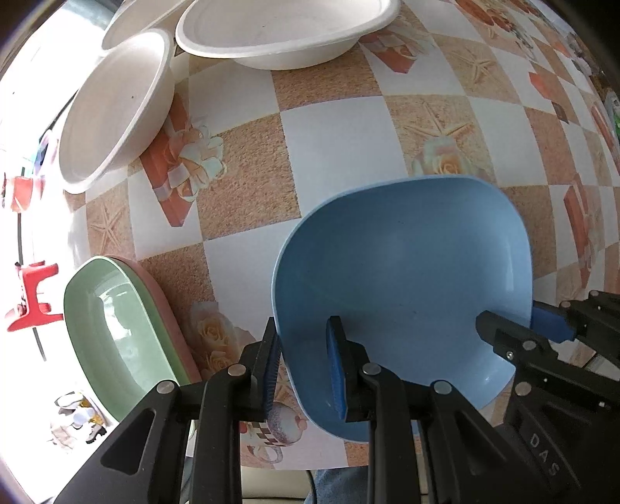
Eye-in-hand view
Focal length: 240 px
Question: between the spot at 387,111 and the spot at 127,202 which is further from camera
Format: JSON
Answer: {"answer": "spot at 127,202"}

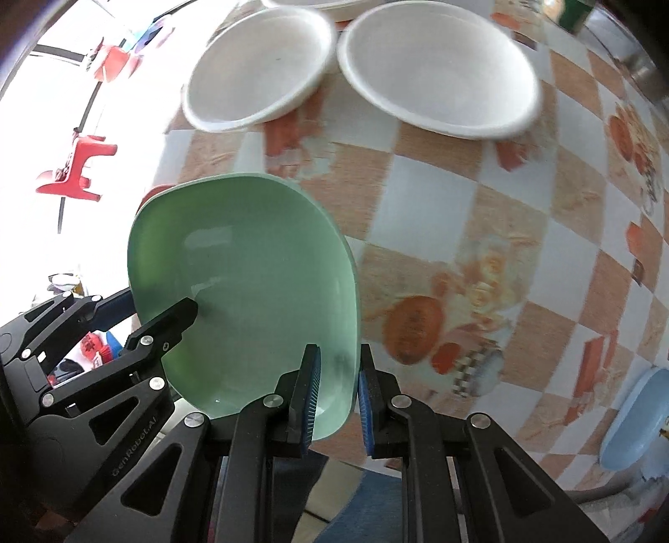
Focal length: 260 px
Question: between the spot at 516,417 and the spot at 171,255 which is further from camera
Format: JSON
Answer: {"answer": "spot at 516,417"}

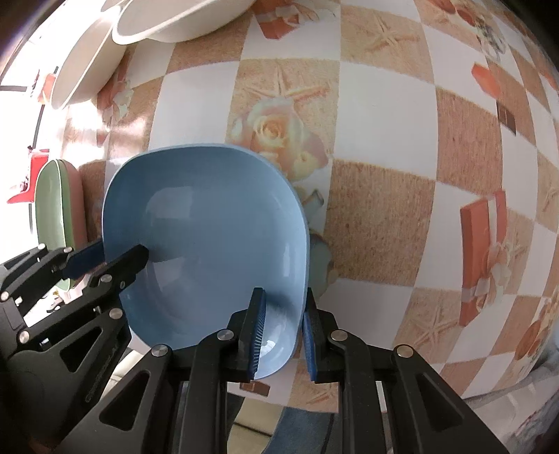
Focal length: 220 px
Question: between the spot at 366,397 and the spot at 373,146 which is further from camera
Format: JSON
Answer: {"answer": "spot at 373,146"}

